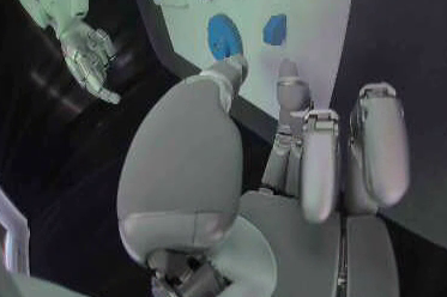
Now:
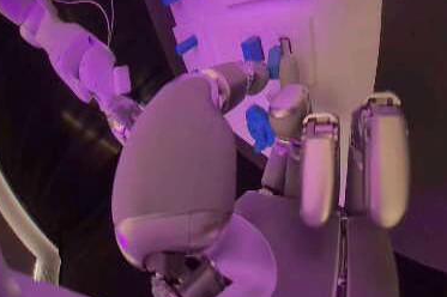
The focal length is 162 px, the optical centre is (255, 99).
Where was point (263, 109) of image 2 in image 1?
[226, 13]
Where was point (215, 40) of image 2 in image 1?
out of view
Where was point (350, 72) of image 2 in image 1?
out of view
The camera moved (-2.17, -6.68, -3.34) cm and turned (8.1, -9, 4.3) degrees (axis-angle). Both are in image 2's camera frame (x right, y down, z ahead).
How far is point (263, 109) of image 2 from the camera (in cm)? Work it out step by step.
Same point in image 1: (226, 13)
Lens distortion: too large to triangulate
Depth by eye ≈ 23.3 cm
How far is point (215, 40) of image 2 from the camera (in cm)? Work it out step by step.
Same point in image 1: out of view, so can't triangulate
Depth by eye ≈ 23.4 cm
